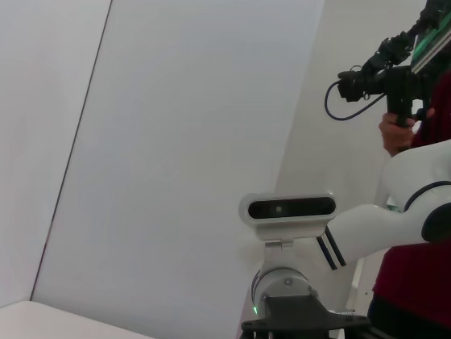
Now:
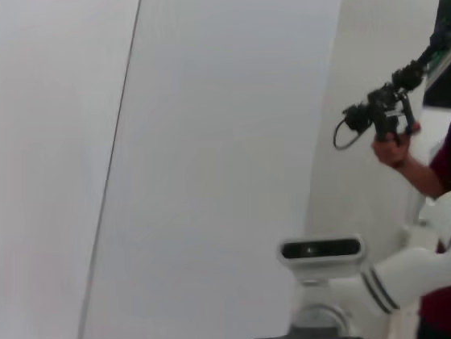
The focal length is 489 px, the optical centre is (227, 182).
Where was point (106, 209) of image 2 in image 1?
[75, 155]
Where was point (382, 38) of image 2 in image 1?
[370, 18]
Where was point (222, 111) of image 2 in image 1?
[203, 67]
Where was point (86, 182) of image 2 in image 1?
[56, 125]
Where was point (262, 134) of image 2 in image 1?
[242, 94]
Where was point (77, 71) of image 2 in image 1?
[55, 5]
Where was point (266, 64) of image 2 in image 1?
[251, 23]
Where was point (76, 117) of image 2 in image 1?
[50, 54]
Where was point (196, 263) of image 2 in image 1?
[163, 218]
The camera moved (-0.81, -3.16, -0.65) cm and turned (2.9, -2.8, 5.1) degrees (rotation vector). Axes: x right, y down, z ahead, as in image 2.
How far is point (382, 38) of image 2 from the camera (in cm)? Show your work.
In image 1: (370, 18)
Lens distortion: small
Without the rotation = (370, 18) rotated by (-2.9, 2.8, -5.1) degrees = (380, 30)
Shift in y = 30 − 38 = -8 px, too small to triangulate
Depth ≈ 209.5 cm
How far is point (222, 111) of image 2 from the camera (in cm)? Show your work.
In image 1: (203, 67)
Lens distortion: small
Without the rotation = (203, 67) rotated by (-2.9, 2.8, -5.1) degrees = (218, 94)
Shift in y = 94 − 111 = -17 px
Pixels from centre = 94 − 182 = -88 px
Depth = (focal length × move down − pixels from centre × move ahead) / shift = (489 × (-3.16) − (-88) × (-0.65)) / (-17) = (-1545.24 − 57.2) / (-17) = -1602.44 / (-17) = 94.3 cm
